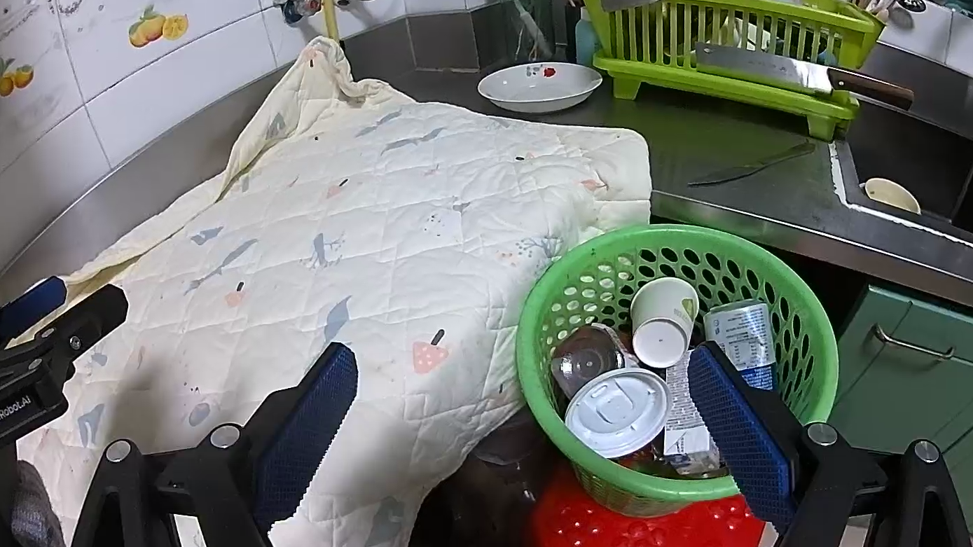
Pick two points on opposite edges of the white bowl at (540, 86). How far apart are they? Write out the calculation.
True size ≈ 18.4 cm
Edge pixels: (480, 94), (602, 81)
Size in the image = √((602 - 480)² + (94 - 81)²) = 123 px
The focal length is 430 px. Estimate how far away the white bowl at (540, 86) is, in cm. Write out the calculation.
Distance = focal length · true size / size in the image = 430 · 18.4 / 123 = 64.3 cm
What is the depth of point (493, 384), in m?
0.322
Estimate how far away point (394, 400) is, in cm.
25.6
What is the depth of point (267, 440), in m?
0.066
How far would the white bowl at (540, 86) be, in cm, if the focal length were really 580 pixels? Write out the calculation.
Distance = focal length · true size / size in the image = 580 · 18.4 / 123 = 86.8 cm
